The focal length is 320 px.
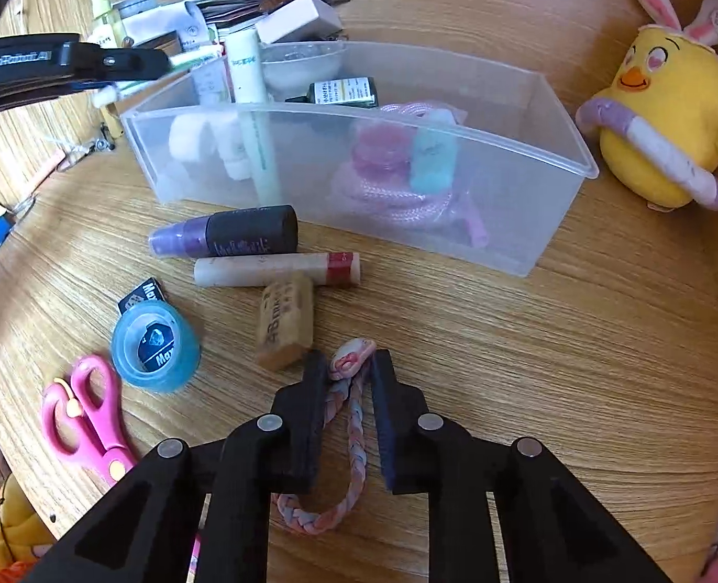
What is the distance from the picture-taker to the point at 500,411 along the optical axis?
117 millimetres

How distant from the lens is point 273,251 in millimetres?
147

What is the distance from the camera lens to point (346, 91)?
0.209m

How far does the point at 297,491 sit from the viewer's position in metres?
0.066

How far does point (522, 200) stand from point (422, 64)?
16.5 centimetres

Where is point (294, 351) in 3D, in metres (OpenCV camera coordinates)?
(-0.025, 0.023, 0.123)

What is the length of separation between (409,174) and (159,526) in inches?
5.68

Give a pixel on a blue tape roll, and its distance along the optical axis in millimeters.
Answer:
(153, 347), 124 millimeters

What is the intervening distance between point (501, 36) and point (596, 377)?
336 mm

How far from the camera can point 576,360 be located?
0.419 feet

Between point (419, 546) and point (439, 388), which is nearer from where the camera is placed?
point (419, 546)

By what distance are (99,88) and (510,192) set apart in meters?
0.213

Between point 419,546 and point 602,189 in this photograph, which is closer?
point 419,546

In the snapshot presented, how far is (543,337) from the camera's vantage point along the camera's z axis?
13.6 centimetres

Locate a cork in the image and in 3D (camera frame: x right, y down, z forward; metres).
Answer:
[285,321], at (-0.029, 0.012, 0.128)

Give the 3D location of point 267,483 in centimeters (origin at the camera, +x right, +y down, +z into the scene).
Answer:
(-2.1, 4.4, 6.3)

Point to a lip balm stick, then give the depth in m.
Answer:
(278,269), 0.144 m

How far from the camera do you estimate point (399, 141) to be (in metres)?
0.118

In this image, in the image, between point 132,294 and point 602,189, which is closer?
point 132,294

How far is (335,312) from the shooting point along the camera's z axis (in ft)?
0.484
